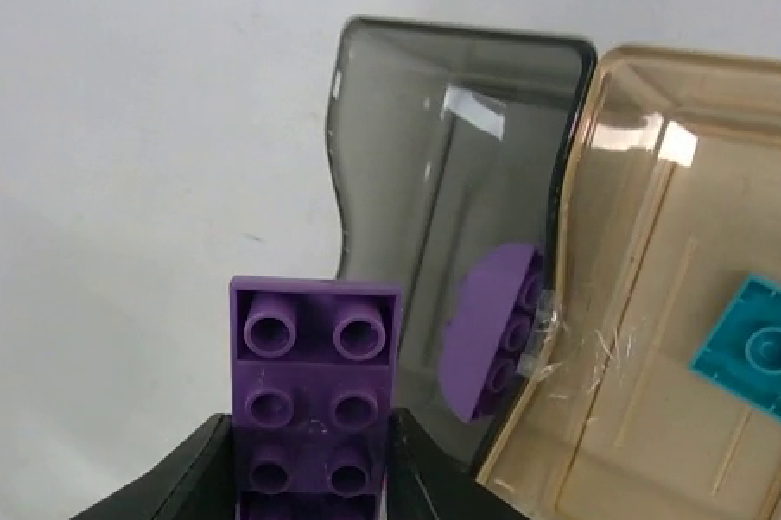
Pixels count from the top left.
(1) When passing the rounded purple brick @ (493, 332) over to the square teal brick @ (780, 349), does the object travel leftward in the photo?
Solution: no
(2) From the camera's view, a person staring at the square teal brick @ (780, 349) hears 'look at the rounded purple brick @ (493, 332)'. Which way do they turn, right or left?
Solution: left
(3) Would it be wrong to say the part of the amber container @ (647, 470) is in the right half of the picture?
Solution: no
